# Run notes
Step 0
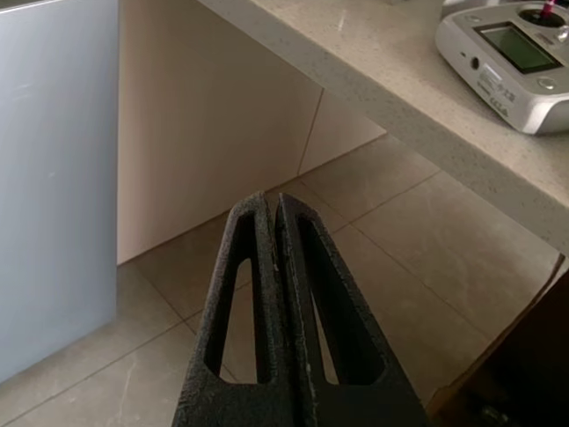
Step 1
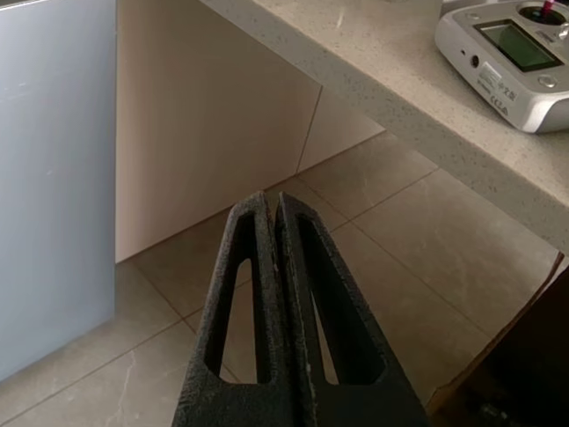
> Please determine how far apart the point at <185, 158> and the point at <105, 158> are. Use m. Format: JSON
{"answer_m": 0.28}
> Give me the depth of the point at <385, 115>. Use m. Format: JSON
{"answer_m": 0.57}
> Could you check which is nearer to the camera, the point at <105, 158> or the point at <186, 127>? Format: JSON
{"answer": "point at <105, 158>"}
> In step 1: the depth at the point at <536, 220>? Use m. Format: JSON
{"answer_m": 0.51}
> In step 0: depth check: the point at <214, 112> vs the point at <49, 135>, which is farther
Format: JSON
{"answer": "point at <214, 112>"}
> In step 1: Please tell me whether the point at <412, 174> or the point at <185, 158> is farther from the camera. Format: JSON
{"answer": "point at <412, 174>"}
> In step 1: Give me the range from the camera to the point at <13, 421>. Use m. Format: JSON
{"answer_m": 1.04}
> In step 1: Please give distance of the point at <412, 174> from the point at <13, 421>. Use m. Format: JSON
{"answer_m": 1.32}
